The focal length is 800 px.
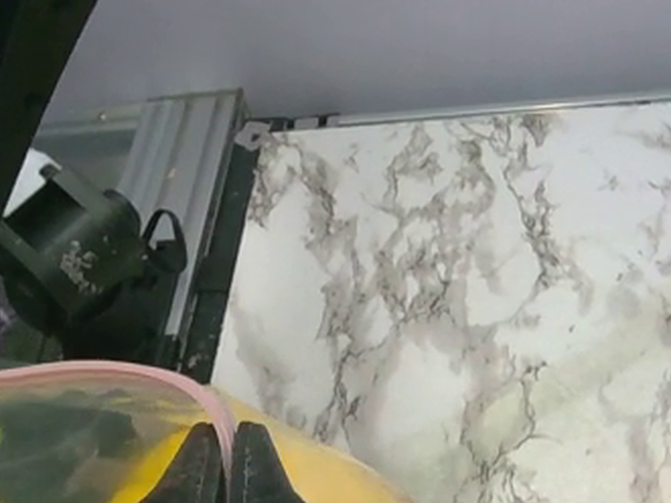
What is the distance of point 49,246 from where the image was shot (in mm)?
456

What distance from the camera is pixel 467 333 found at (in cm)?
53.6

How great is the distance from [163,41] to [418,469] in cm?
45.6

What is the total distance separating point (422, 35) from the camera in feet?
2.293

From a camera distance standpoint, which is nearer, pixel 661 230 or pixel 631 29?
pixel 661 230

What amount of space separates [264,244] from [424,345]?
0.522 ft

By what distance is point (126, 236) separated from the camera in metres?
0.484

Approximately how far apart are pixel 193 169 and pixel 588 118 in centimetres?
32.7

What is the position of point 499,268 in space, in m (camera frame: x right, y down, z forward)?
(0.114, 0.013, 0.569)

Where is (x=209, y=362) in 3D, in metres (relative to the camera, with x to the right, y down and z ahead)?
(-0.090, 0.079, 0.558)

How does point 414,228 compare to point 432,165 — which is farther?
point 432,165

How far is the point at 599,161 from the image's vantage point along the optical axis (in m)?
0.626

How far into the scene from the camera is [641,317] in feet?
1.723

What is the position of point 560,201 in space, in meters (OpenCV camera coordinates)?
(0.163, -0.035, 0.604)

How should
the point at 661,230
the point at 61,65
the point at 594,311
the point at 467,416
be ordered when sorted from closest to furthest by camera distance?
1. the point at 61,65
2. the point at 467,416
3. the point at 594,311
4. the point at 661,230

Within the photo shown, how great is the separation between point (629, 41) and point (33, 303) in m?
0.514

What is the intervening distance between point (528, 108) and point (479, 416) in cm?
29.9

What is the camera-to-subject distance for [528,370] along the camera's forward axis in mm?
511

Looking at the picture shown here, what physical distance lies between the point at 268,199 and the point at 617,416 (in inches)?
12.41

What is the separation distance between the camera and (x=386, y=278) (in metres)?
0.579

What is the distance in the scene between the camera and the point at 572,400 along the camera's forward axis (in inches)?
19.35

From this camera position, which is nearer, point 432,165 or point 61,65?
point 61,65

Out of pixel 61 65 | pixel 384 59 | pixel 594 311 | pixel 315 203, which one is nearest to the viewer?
pixel 61 65
